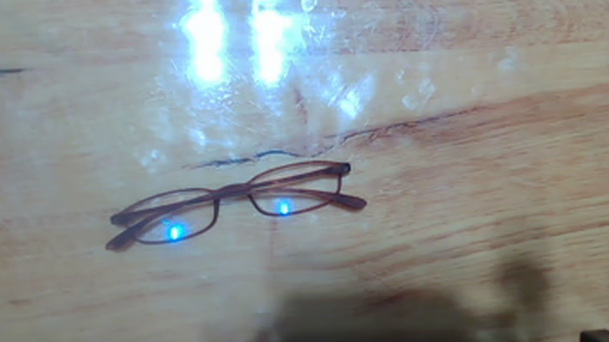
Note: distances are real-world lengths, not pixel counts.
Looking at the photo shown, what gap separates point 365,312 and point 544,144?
0.443 ft

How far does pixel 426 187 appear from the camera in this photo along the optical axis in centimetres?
42.9

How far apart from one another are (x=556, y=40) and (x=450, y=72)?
0.060m

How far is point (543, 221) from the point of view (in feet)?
1.419

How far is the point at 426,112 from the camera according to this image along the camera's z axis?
16.84 inches

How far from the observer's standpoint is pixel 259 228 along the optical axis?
16.82 inches

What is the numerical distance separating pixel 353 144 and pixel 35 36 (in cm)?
18.5

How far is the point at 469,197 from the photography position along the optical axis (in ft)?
1.412

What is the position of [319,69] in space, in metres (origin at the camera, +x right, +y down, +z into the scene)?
(0.008, -0.056, 0.425)

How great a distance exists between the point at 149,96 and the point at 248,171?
0.225ft

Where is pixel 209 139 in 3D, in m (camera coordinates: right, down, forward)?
(-0.052, -0.017, 0.425)

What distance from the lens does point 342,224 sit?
429 millimetres

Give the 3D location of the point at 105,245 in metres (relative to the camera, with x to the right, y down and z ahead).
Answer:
(-0.110, 0.041, 0.425)

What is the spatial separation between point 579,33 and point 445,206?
0.119 m

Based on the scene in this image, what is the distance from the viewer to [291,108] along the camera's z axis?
42.5 cm

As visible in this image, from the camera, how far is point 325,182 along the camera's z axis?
1.402 feet

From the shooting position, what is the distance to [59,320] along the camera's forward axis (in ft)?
1.395

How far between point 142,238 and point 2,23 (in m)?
0.141
